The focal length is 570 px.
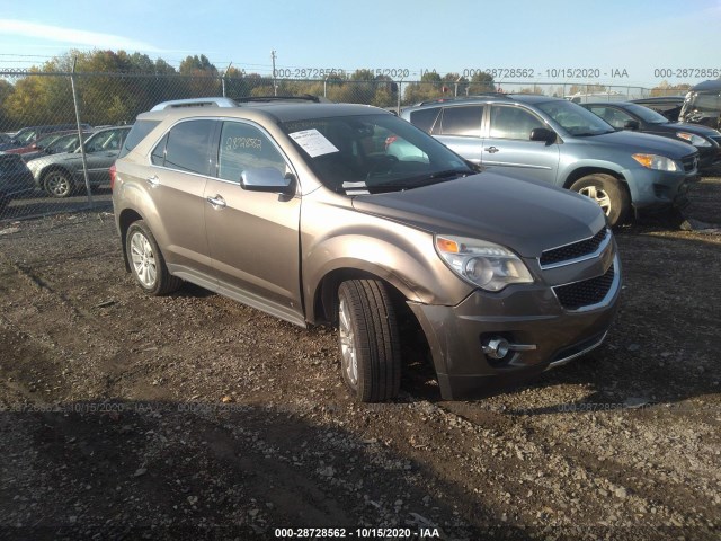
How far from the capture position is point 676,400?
3373 millimetres

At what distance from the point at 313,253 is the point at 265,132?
3.60 ft

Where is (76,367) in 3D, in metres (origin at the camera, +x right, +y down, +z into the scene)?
(-2.07, 0.71, 4.19)

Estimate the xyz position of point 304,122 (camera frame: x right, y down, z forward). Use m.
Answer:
(-0.41, -1.08, 4.19)

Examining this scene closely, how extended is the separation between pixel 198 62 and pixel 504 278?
68.9 ft

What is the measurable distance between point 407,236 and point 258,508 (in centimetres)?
155

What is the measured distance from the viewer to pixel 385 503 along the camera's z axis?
2637mm

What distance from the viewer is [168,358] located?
14.0 ft

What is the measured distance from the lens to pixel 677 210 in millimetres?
7562

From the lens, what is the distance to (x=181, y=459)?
3.03m

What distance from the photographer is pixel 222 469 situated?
293cm

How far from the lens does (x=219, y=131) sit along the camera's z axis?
4547 mm

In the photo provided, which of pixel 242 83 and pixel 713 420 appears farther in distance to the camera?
pixel 242 83

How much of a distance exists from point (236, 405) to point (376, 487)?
1.19 metres

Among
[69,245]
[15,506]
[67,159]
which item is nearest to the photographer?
[15,506]

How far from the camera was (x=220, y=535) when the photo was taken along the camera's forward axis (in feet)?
8.11

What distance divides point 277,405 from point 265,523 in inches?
40.8

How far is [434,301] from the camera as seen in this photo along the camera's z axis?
2984 millimetres

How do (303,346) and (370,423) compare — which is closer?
(370,423)

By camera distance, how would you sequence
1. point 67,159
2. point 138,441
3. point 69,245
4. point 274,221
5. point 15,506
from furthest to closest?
1. point 67,159
2. point 69,245
3. point 274,221
4. point 138,441
5. point 15,506

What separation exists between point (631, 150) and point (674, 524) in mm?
5660

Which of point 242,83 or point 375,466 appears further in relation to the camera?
point 242,83

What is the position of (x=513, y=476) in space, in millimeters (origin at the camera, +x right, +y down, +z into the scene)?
(741, 998, 2789)
